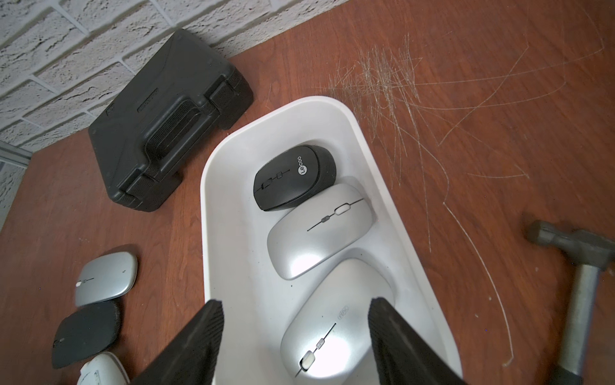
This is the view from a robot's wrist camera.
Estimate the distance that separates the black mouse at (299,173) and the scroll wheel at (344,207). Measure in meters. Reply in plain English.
About 0.06 m, straight-line.
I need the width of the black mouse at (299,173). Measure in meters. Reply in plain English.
Just about 0.06 m.
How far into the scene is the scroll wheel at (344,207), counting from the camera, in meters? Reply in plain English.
0.21 m, roughly.
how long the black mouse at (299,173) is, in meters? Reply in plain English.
Roughly 0.10 m at its longest.
